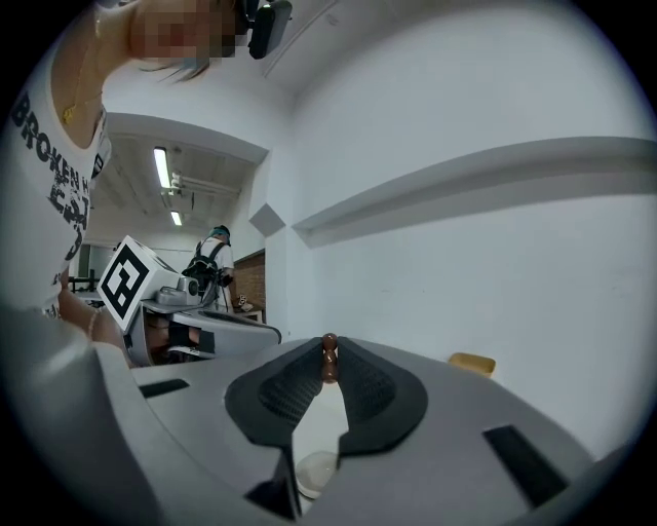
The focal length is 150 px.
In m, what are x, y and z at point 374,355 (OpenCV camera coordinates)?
(0.024, 0.052, 0.076)

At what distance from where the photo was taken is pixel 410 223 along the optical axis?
66.5cm

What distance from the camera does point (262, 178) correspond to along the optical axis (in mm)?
1149

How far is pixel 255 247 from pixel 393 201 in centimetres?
167.4

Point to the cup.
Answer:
(316, 470)

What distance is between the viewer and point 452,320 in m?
0.51

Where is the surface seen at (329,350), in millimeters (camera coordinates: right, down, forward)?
(-1, 65, 103)

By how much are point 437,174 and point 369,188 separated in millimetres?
294

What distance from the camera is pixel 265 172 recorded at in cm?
111.8

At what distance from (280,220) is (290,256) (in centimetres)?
27.4

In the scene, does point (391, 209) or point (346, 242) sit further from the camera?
point (346, 242)

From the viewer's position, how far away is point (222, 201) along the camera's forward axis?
11.686 feet

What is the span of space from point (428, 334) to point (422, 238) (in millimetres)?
416

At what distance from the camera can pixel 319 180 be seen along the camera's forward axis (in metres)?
0.90

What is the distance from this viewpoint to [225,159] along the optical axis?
7.261ft

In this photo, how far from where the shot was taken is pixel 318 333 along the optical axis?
3.469 feet

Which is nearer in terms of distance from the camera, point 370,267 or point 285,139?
point 370,267

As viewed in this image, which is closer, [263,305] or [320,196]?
[320,196]
